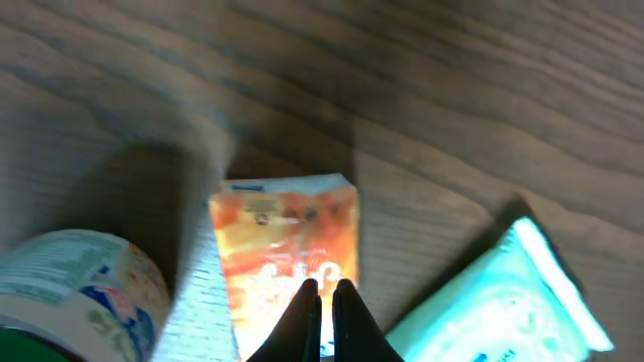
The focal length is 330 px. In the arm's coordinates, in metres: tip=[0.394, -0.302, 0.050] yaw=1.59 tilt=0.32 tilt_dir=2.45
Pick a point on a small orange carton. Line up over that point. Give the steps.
Small orange carton: at (287, 236)
Spot straight below the gripper: (309, 264)
Gap right in the image ≈ -0.007 m
Gap up in the image ≈ 0.009 m
Image right, in the arm's axes = (cos(yaw), sin(yaw)) = (cos(1.59), sin(1.59)) = (-0.019, 1.000)
Image up, in the arm's axes = (-sin(yaw), cos(yaw)) = (-1.000, -0.019)
Move = gap right × image right + gap up × image up = -0.007 × (-0.019, 1.000) + 0.009 × (-1.000, -0.019) = (-0.009, -0.007) m
Goal = tip + move = (0.394, -0.302) + (-0.009, -0.007) = (0.385, -0.309) m
Length of the move = √((-0.009)² + (-0.007)²) = 0.011 m
Already lined up (within 0.02 m)? 0.011 < 0.02, so yes
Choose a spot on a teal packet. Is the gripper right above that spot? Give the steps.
Teal packet: at (503, 301)
Spot straight below the gripper: (309, 264)
Gap right in the image ≈ 0.093 m
Gap up in the image ≈ -0.033 m
Image right, in the arm's axes = (cos(yaw), sin(yaw)) = (cos(1.59), sin(1.59)) = (-0.019, 1.000)
Image up, in the arm's axes = (-sin(yaw), cos(yaw)) = (-1.000, -0.019)
Move = gap right × image right + gap up × image up = 0.093 × (-0.019, 1.000) + (-0.033) × (-1.000, -0.019) = (0.031, 0.094) m
Goal = tip + move = (0.394, -0.302) + (0.031, 0.094) = (0.425, -0.208) m
Length of the move = √(0.031² + 0.094²) = 0.099 m
Lined up (within 0.02 m)? 0.099 ≥ 0.02, so no
